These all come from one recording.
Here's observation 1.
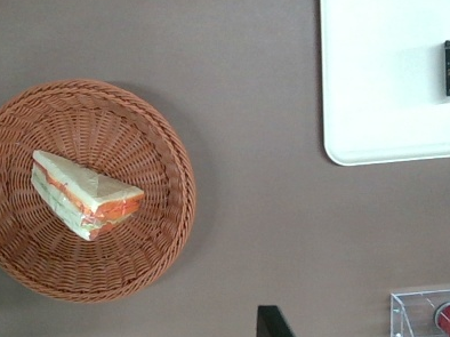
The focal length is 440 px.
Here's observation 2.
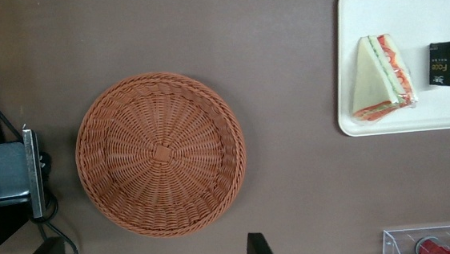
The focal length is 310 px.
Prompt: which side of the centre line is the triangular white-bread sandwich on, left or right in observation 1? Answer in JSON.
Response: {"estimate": "left"}

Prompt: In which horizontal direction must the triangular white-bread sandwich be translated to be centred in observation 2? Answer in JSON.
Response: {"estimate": "left"}

